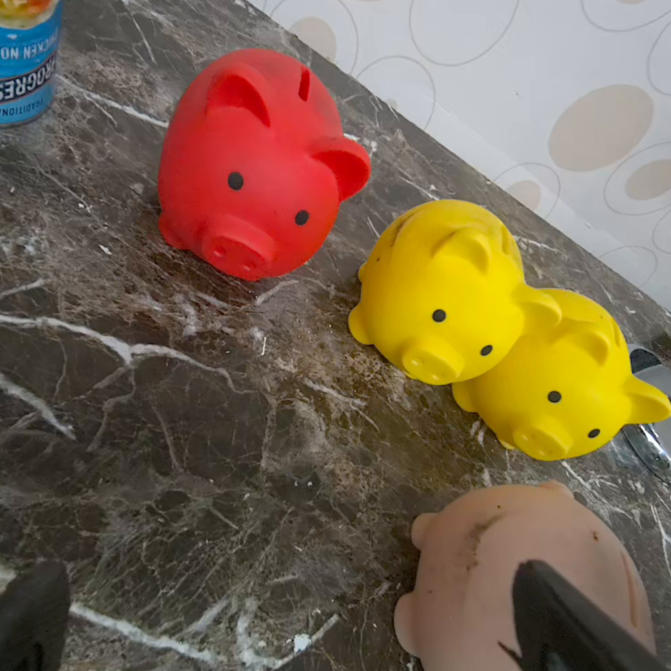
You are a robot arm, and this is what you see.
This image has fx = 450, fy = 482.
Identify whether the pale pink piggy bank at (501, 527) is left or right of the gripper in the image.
Right!
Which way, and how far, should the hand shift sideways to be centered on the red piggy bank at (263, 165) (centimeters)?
Roughly 1.1cm to the left.
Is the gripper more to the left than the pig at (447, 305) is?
Yes.
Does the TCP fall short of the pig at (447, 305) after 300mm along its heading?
No.
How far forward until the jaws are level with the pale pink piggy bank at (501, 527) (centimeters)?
Around 8.9cm to go.
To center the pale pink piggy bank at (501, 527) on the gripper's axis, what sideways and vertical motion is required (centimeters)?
Shift 10.1cm to the right and 8.5cm down.
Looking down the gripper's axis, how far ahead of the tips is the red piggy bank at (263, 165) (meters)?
Still 0.155m.
